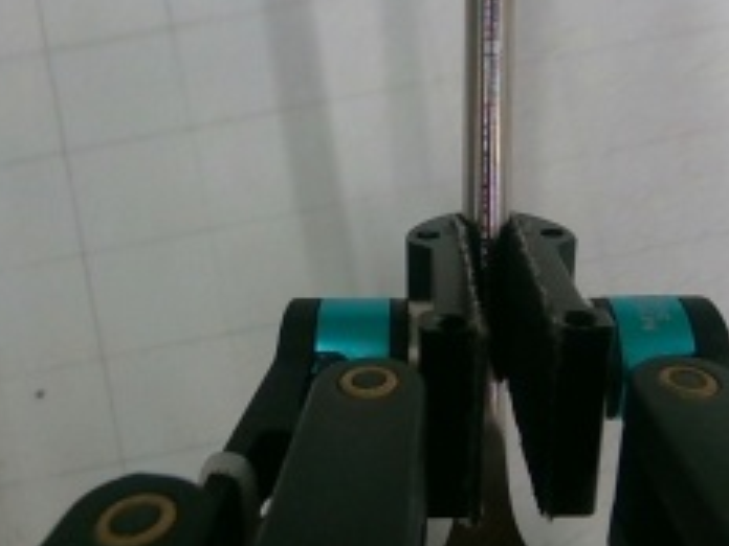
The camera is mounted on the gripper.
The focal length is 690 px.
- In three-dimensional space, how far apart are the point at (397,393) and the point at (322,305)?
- 2.2 centimetres.
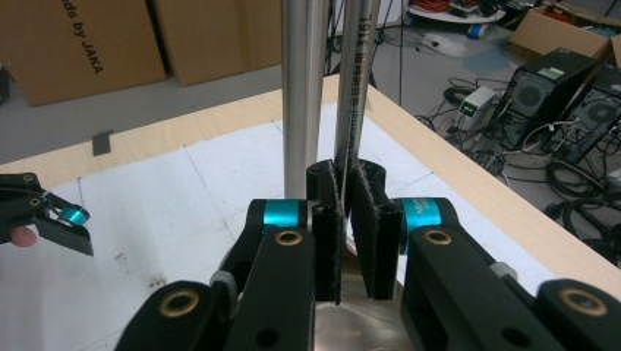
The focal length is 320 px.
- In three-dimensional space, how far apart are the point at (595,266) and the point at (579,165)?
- 145.1 centimetres.
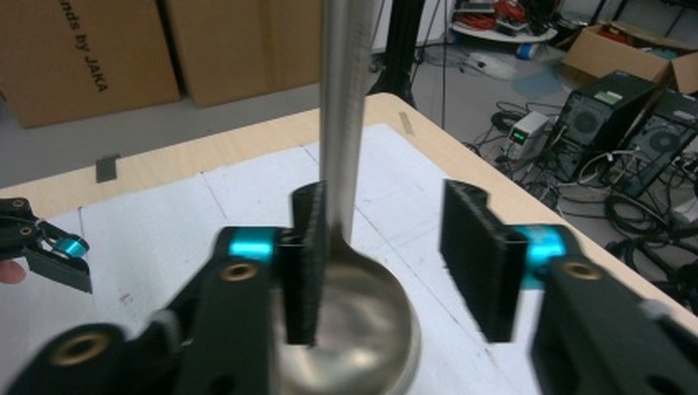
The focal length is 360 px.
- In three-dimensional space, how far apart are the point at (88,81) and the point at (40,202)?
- 145.2 centimetres.
